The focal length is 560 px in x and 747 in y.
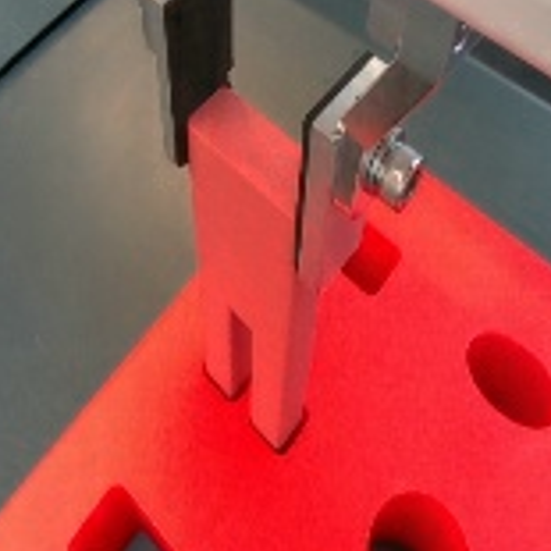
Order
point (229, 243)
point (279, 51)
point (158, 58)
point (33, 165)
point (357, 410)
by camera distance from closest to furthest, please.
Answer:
1. point (158, 58)
2. point (229, 243)
3. point (357, 410)
4. point (33, 165)
5. point (279, 51)

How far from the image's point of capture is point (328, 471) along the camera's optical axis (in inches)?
8.08

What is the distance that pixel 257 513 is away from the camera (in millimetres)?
197

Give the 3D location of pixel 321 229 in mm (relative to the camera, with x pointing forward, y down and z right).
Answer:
(123, -7, 10)

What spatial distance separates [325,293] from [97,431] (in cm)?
10.2

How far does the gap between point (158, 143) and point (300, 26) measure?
0.398 feet

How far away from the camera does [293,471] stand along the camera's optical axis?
0.204 metres

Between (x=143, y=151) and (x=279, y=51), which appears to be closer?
(x=143, y=151)

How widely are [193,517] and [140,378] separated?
0.048 m

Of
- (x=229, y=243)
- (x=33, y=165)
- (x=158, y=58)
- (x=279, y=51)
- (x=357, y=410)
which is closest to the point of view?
(x=158, y=58)

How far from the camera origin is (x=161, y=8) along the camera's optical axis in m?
0.126

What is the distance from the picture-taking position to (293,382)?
181mm

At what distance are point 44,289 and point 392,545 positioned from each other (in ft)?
0.658

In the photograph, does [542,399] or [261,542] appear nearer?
[261,542]

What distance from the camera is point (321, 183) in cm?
11.6

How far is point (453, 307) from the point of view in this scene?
0.237 metres

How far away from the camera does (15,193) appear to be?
0.318m

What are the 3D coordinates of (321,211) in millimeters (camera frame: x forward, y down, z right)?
(121, -10, 10)

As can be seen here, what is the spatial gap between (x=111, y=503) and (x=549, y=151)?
0.952 ft

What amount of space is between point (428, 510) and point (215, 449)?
0.267 ft

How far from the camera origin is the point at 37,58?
368 millimetres

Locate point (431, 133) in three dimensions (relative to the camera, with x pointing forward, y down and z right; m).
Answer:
(0.348, -0.064, 0.094)

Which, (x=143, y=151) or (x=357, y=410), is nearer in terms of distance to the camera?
(x=357, y=410)
